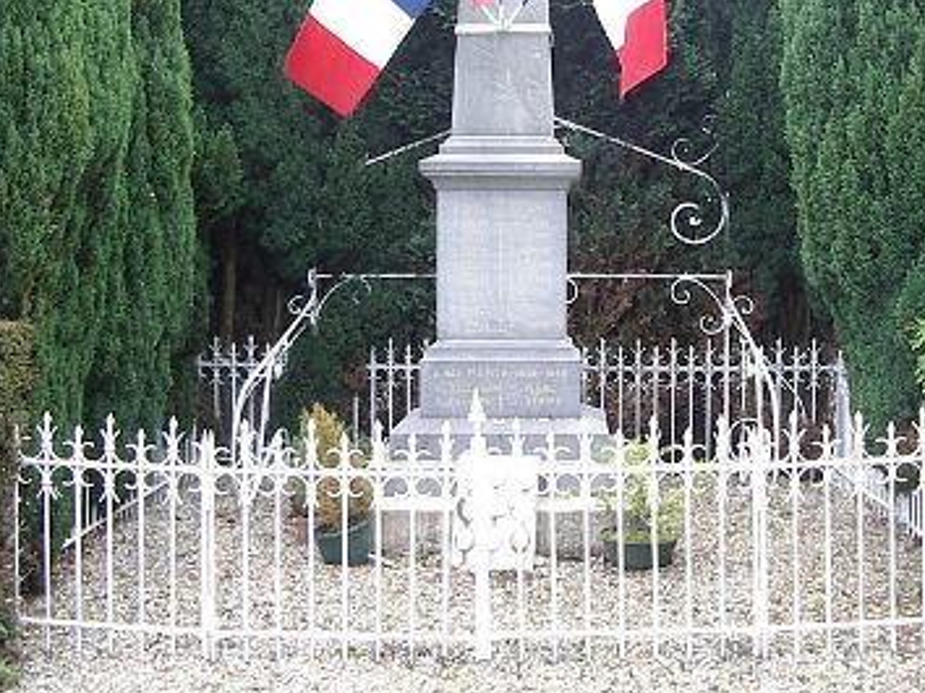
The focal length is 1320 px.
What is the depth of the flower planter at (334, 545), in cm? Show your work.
Edges: (314, 541), (373, 541)
Actual size ≈ 32.0 cm
Size in pixels = 373 - 314 = 59 px
Depth = focal length * actual size / size in pixels = 1320 * 32.0 / 59 = 715.9 cm
